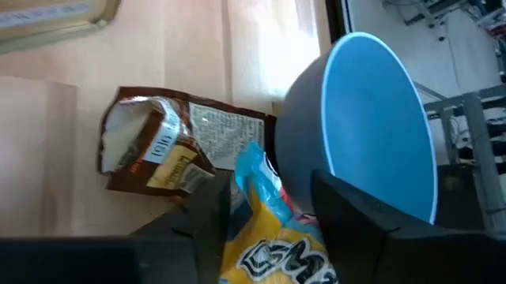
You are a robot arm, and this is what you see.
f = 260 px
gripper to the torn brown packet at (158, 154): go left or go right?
Left.

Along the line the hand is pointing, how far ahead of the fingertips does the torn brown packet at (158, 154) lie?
Approx. 0.012 m.

